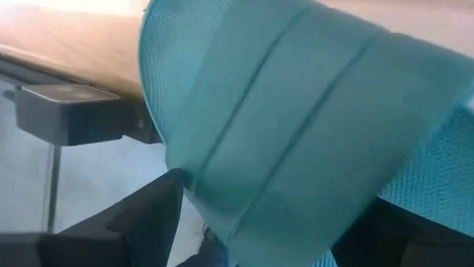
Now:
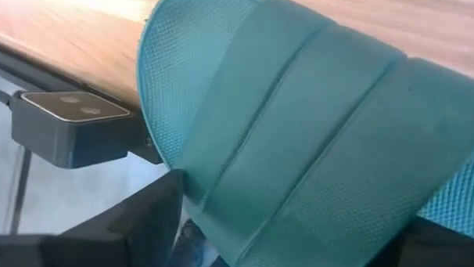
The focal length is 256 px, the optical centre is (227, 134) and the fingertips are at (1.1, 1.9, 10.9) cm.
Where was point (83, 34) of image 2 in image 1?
[78, 37]
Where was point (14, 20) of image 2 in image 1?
[15, 31]
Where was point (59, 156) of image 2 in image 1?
[56, 135]
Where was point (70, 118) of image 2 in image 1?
[63, 100]
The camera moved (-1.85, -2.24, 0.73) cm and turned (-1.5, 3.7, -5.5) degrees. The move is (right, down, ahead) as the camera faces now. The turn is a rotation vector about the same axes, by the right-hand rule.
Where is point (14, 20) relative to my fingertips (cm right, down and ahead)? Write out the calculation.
In image 1: (15, 31)
Lens distortion: small, but there's too little parallax to triangulate reliably
Depth ≈ 20.9 cm
Right of the camera ≈ -17.6 cm
Down from the camera ≈ -9.4 cm
From the fingertips = (right, down, depth) - fingertips = (-17.6, -9.4, 20.9) - (1.1, 1.9, 10.9) = (-18.7, -11.3, 10.0) cm
Is that point where the fingertips would close? no
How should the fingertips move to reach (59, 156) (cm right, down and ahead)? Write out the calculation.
In image 1: (56, 135)
Lens distortion: small
With the camera's turn undone = (56, 135) rotated by (1.5, -3.7, 5.5) degrees = (32, 110)
Parallax in y = 110 - 156 = -46 px
Pixels from centre = 110 - 134 = -24 px
Depth = (focal length * move down - pixels from centre * move ahead) / parallax = (256 * (-2.24) - (-24) * 0.73) / (-46) = (-573.44 - (-17.52)) / (-46) = -555.92 / (-46) = 12.1 cm
Right of the camera ≈ -8.1 cm
Down from the camera ≈ 1.1 cm
From the fingertips = (right, down, depth) - fingertips = (-8.1, 1.1, 12.1) - (1.1, 1.9, 10.9) = (-9.2, -0.8, 1.2) cm
Is that point where the fingertips would close? no
